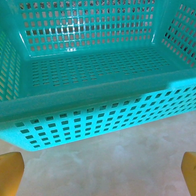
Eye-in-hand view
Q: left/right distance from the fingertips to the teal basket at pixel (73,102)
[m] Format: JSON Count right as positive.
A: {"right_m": -0.017}
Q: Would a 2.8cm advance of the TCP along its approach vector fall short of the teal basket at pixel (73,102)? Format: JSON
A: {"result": false}
